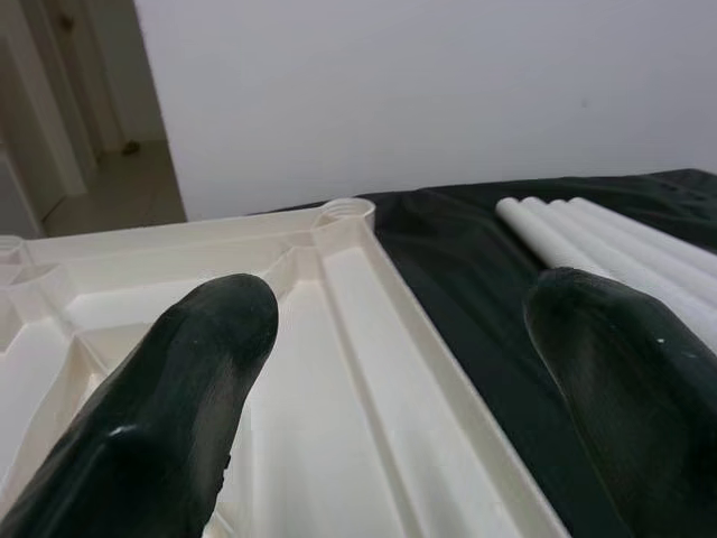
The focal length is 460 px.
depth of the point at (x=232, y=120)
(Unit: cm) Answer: That's 52.1 cm.
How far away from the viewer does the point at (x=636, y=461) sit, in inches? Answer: Looks like 2.6 in.
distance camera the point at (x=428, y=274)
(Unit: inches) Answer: That's 16.5 in.
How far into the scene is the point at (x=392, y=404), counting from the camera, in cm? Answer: 25.7 cm from the camera.
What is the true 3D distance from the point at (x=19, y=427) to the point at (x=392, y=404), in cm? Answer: ~20.2 cm
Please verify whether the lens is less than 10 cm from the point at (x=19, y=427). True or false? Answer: false
